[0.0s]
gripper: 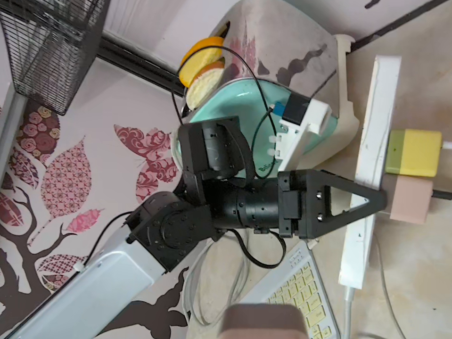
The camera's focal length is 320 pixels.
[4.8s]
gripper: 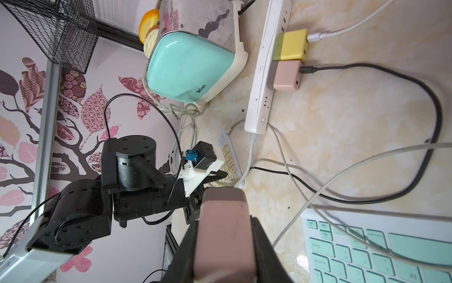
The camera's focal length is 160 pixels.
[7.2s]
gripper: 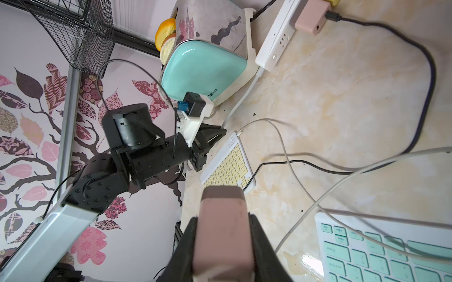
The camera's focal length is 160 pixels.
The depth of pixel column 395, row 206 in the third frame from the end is 30 centimeters.
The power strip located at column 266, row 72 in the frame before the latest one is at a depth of 29 centimeters.
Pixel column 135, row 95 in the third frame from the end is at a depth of 80 centimeters.
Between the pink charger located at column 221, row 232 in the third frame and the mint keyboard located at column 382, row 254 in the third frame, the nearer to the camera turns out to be the pink charger.
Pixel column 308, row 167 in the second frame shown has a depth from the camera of 25 centimeters.
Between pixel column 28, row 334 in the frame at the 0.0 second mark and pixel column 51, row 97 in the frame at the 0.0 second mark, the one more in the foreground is pixel column 28, row 334 in the frame at the 0.0 second mark.
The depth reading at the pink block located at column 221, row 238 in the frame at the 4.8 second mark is 8 centimeters.
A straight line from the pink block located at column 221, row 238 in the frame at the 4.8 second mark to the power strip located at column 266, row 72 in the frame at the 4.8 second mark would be 27 centimeters long.
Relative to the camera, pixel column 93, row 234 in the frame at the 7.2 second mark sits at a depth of 62 centimeters.
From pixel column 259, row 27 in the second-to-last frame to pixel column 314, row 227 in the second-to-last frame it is 38 centimeters.
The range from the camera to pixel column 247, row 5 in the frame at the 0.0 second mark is 45 centimeters.
